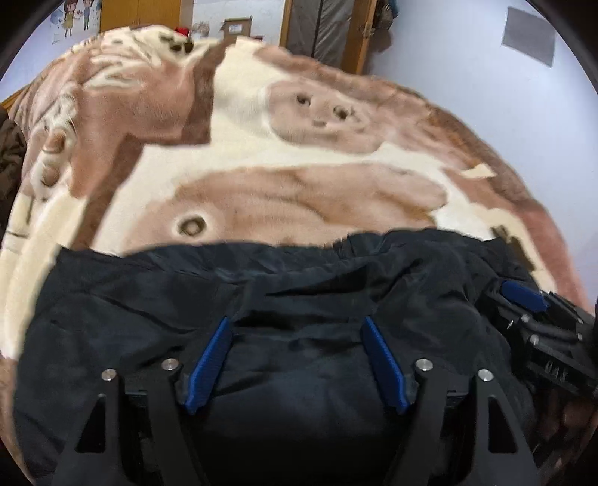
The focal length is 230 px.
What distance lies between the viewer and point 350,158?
0.318 meters

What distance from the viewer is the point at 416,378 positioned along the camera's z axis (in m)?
0.063

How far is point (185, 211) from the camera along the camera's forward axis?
0.231 m

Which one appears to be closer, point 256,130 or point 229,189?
point 229,189

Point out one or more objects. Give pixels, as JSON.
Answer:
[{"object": "large black quilted jacket", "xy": [261, 299]}]

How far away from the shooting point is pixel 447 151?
0.402 meters

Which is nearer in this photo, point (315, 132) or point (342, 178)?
point (342, 178)

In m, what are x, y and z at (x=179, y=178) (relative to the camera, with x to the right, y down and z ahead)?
(-0.150, -0.100, 0.259)

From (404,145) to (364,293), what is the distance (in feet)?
1.255

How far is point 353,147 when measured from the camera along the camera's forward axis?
340 millimetres

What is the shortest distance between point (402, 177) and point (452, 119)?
487 millimetres

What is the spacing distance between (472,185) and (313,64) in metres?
0.403

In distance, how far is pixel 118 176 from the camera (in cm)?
25.2

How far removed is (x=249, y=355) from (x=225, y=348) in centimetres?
1.3

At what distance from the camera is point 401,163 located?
0.328 m

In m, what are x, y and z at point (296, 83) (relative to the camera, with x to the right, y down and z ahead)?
(0.001, -0.337, 0.358)

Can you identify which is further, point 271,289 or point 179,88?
point 179,88

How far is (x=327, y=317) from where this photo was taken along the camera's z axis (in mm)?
121
